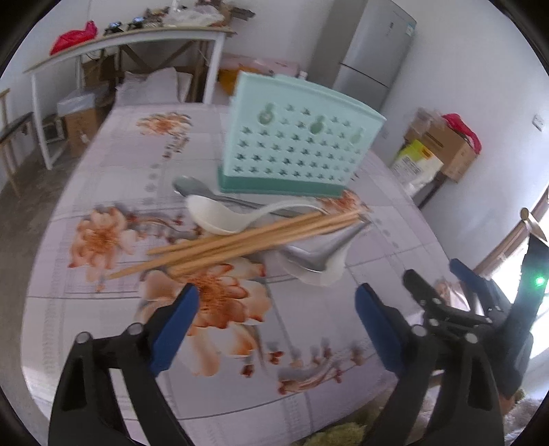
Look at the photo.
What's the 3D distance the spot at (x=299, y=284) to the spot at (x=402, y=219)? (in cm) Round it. Approximately 27 centimetres
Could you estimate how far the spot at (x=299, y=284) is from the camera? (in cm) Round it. Approximately 20 centimetres
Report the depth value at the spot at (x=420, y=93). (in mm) Approximately 1230 millimetres
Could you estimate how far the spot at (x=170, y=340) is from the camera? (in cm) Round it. Approximately 7 centimetres
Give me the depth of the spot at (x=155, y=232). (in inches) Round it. Approximately 7 inches
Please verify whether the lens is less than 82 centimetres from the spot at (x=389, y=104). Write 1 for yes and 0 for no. 0
